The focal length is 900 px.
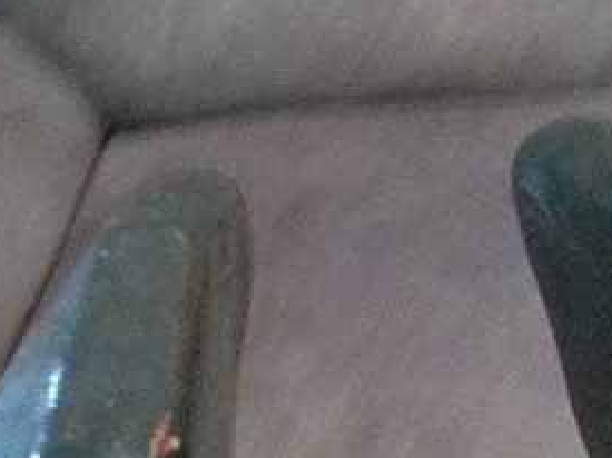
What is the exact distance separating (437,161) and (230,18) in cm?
17.9

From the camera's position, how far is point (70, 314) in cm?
6.5

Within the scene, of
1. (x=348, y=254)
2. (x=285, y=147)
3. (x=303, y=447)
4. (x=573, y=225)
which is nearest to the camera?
(x=573, y=225)

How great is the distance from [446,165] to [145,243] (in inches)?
20.14

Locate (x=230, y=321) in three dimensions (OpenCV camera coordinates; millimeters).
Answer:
(-6, 8, 75)

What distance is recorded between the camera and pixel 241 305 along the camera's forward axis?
8.2cm

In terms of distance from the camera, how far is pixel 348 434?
41.6cm

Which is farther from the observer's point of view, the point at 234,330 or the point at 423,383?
the point at 423,383

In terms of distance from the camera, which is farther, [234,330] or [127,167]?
[127,167]

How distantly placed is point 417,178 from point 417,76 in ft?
0.371

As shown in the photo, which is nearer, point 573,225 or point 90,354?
point 90,354

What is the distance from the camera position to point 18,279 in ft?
1.693

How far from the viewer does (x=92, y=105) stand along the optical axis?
660mm

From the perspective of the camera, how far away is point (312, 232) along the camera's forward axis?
0.528m

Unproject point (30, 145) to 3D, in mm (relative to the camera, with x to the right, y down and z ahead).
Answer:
(-182, -55, 582)

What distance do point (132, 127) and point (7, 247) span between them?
186 millimetres

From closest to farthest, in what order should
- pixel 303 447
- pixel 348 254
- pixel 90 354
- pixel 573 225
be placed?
pixel 90 354, pixel 573 225, pixel 303 447, pixel 348 254

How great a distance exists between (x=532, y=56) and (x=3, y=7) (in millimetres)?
378

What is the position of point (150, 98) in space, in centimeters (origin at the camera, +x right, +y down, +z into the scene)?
(-11.6, -9.6, 65.5)

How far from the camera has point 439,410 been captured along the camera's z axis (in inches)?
16.57

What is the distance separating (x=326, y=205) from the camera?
1.795ft

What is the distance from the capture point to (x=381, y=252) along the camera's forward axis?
506 mm

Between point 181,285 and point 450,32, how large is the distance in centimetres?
59.0
